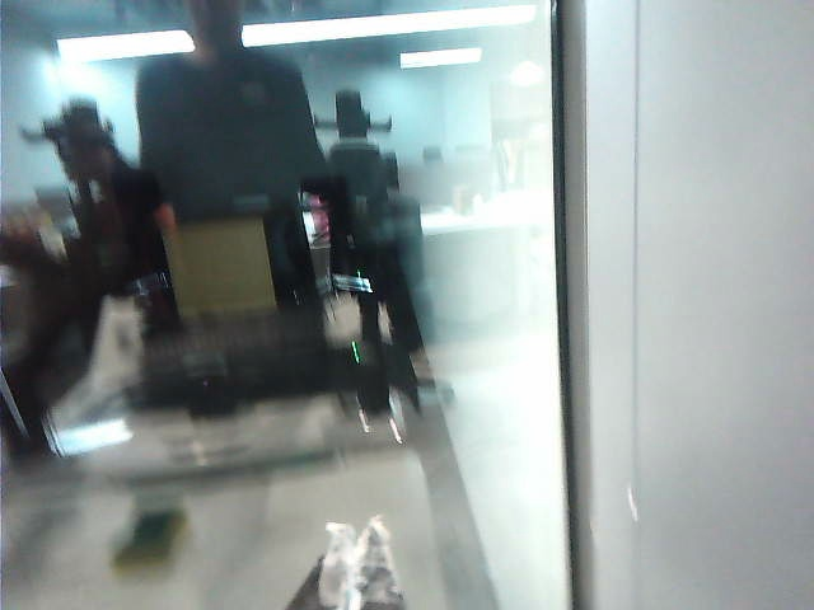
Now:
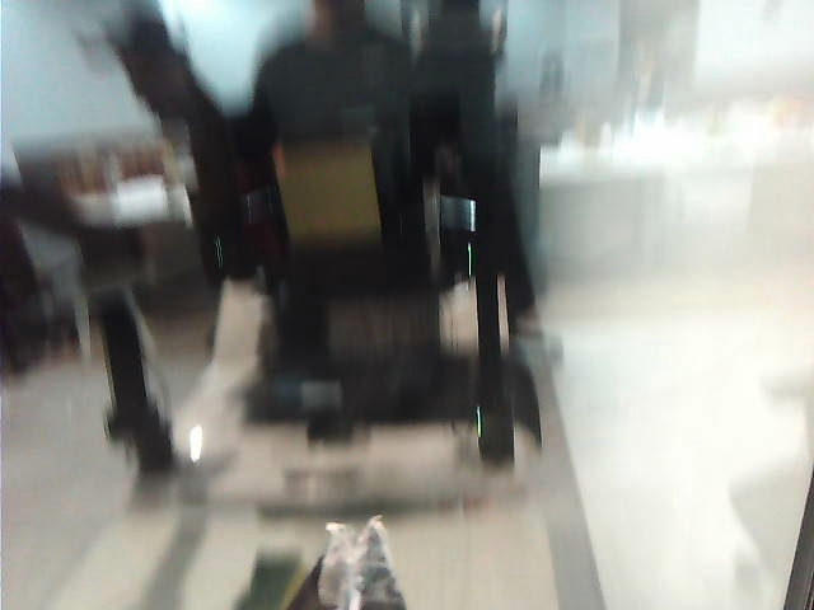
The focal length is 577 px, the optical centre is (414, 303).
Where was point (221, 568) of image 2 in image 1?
[97, 525]
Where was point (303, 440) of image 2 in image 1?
[184, 420]
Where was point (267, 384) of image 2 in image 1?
[149, 373]
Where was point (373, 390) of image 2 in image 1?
[259, 371]
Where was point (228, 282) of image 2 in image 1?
[108, 301]
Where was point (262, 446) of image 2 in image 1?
[144, 428]
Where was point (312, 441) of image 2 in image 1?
[194, 419]
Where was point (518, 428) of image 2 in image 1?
[397, 392]
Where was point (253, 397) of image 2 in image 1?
[135, 388]
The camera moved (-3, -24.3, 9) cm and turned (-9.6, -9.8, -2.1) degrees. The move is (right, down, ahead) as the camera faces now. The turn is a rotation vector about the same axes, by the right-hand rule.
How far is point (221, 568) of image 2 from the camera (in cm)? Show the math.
Match in image 1: (97, 525)
Lens distortion: small
Corrected for the turn = (97, 525) rotated by (9.6, 9.8, 2.1) degrees = (221, 399)
Shift in y = 399 − 568 = -169 px
Pixels from centre = 399 − 303 = 96 px
Depth = (focal length × move down − pixels from centre × move ahead) / shift = (577 × (-24.3) − 96 × 9) / (-169) = (-14021.1 − 864) / (-169) = -14885.1 / (-169) = 88.1 cm
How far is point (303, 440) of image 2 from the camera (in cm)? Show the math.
Match in image 1: (184, 420)
Lens distortion: small
Corrected for the turn = (184, 420) rotated by (9.6, 9.8, 2.1) degrees = (293, 312)
Shift in y = 312 − 440 = -128 px
Pixels from centre = 312 − 303 = 9 px
Depth = (focal length × move down − pixels from centre × move ahead) / shift = (577 × (-24.3) − 9 × 9) / (-128) = (-14021.1 − 81) / (-128) = -14102.1 / (-128) = 110.2 cm
